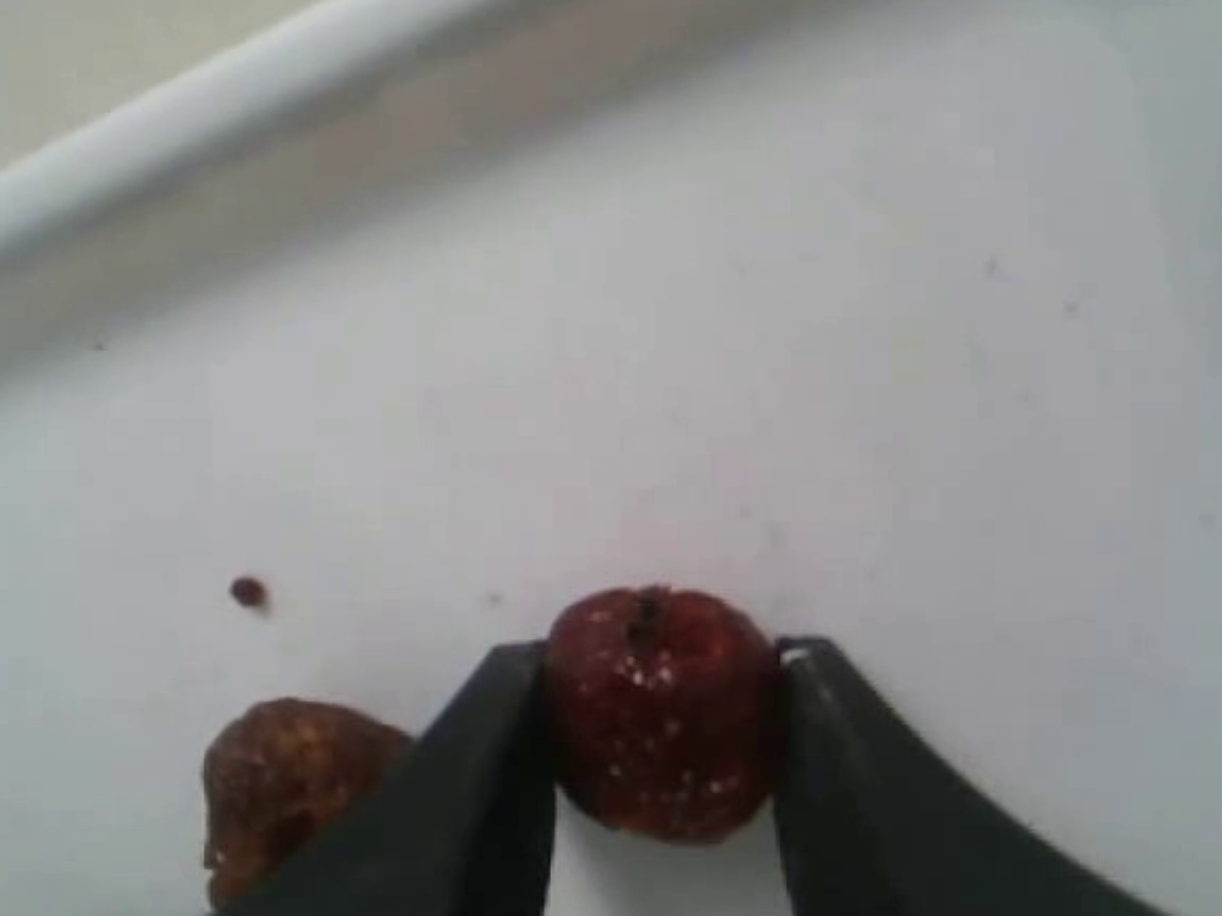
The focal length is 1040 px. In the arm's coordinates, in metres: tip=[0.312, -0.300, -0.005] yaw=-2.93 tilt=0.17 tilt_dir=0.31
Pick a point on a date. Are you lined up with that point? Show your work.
Date: at (655, 725)
Going straight down, the gripper lands at: (665, 717)
Gap right in the picture ~ 0.001 m
Gap up in the picture ~ 0.009 m
Picture right, in the arm's axes = (cos(yaw), sin(yaw)) = (cos(-2.93), sin(-2.93)) = (-0.978, -0.210)
Picture up, in the arm's axes = (-sin(yaw), cos(yaw)) = (0.210, -0.978)
Move = gap right * picture right + gap up * picture up = 0.001 * (-0.978, -0.210) + 0.009 * (0.210, -0.978) = (0.001, -0.009) m
Goal = tip + move = (0.312, -0.300) + (0.001, -0.009) = (0.313, -0.309) m
Distance to move = sqrt(0.001**2 + (-0.009)**2) = 0.009 m
Lined up (within 0.02 m)? 0.009 < 0.02, so yes
